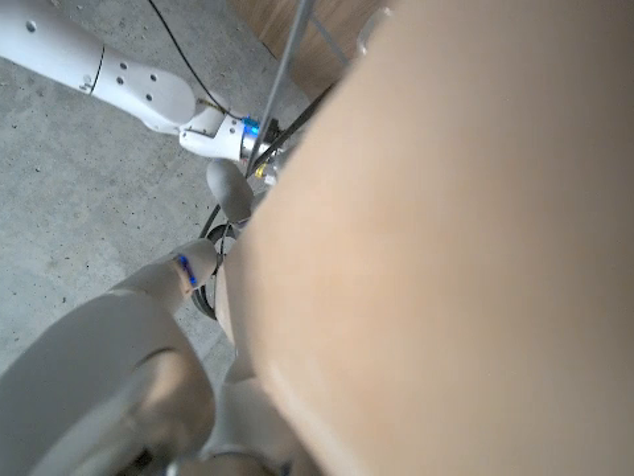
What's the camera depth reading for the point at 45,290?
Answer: 598 mm
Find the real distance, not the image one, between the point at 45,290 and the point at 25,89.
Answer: 391 mm
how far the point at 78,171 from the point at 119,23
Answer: 296 mm
